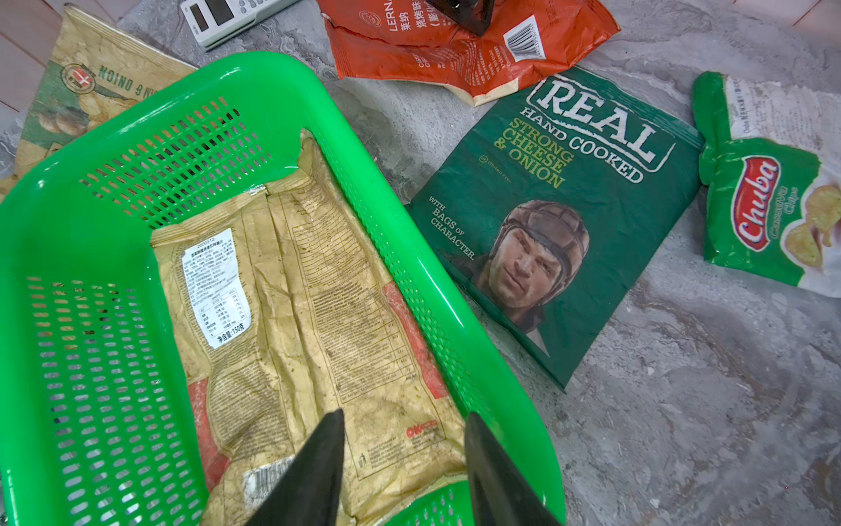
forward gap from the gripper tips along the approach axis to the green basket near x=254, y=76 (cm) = 20.7
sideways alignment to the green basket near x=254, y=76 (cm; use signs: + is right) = -12.2
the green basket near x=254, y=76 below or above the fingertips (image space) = above
